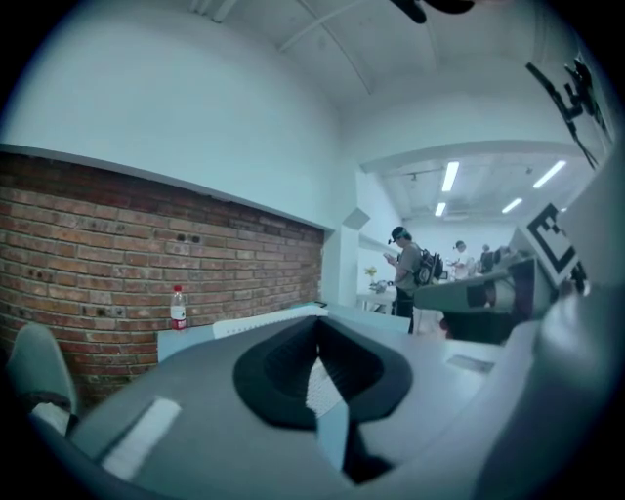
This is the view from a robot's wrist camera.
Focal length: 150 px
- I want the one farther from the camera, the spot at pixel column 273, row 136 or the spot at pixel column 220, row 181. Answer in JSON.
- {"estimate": "spot at pixel column 273, row 136"}
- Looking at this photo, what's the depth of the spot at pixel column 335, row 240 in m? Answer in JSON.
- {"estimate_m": 1.36}
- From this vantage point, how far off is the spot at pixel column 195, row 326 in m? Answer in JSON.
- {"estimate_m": 0.57}
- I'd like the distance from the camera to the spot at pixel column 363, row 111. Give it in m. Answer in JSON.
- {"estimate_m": 1.38}
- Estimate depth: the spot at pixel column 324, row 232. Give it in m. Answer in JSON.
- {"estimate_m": 1.45}
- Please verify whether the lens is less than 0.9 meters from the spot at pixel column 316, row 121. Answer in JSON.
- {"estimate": false}
